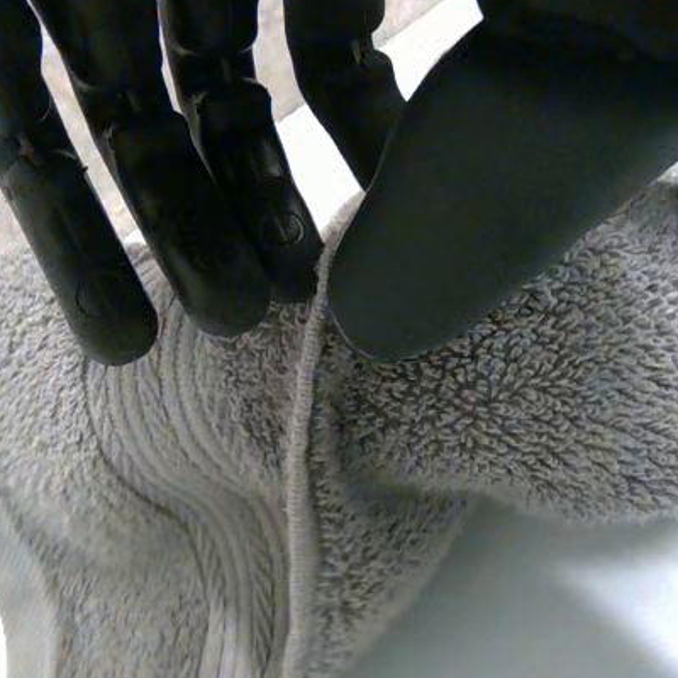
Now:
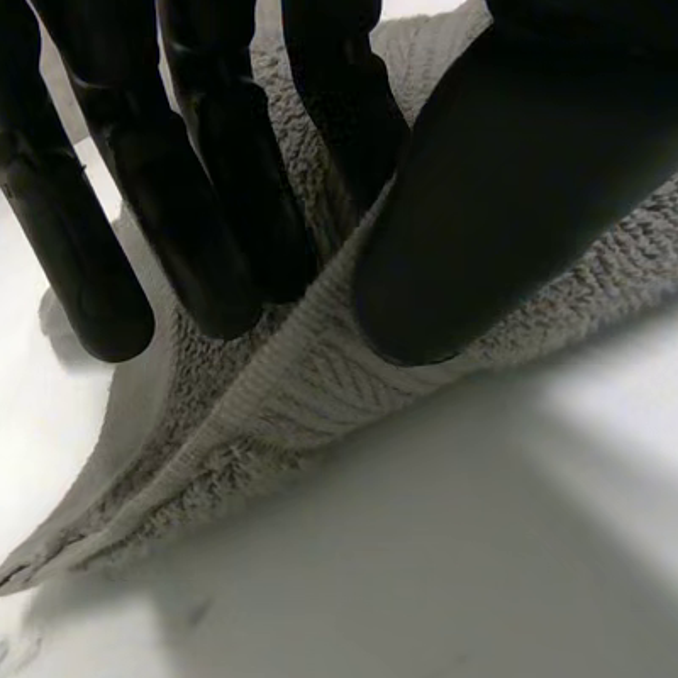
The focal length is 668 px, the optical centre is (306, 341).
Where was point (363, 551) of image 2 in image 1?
out of view
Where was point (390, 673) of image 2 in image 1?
out of view
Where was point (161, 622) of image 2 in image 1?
out of view
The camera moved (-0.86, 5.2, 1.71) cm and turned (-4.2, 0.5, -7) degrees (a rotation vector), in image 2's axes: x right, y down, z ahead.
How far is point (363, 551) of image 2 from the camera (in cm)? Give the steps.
Same point in image 1: out of view, so can't triangulate
Estimated depth ≈ 12.4 cm
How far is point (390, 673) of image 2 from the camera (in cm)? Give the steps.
Same point in image 1: out of view, so can't triangulate
Estimated depth ≈ 10.5 cm
